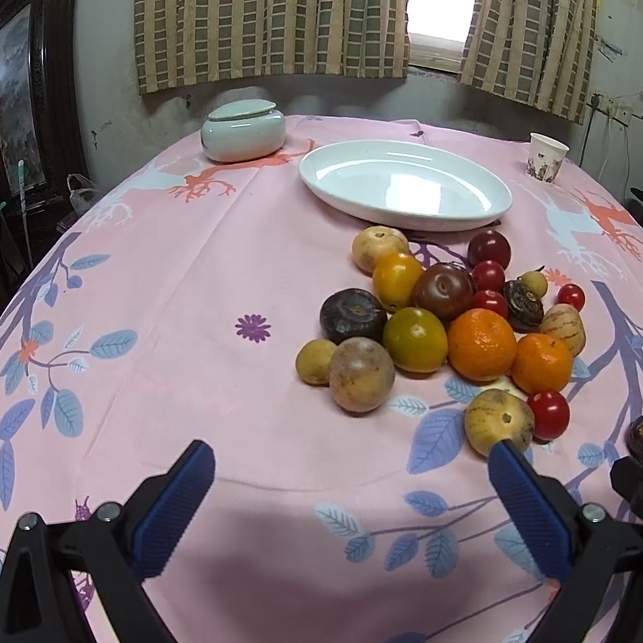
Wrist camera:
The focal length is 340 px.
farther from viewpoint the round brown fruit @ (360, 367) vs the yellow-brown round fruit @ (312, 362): yellow-brown round fruit
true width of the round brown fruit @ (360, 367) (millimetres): 35
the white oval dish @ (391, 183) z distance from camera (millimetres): 384
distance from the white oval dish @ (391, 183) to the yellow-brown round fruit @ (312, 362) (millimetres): 295
